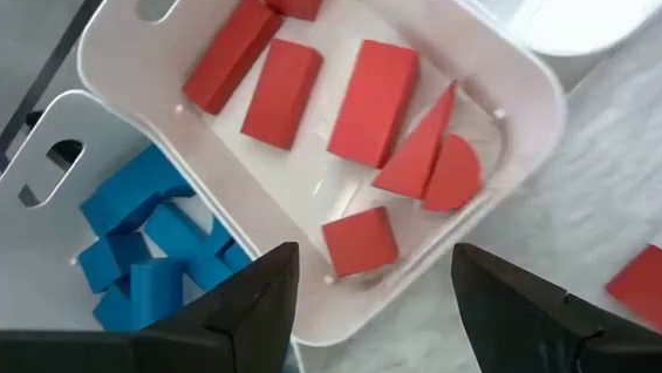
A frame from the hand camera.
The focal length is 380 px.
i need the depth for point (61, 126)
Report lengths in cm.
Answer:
20.6
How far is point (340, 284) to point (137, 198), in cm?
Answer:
14.1
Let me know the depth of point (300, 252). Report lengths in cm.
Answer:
21.9
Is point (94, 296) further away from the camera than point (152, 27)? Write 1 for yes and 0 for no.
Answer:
1
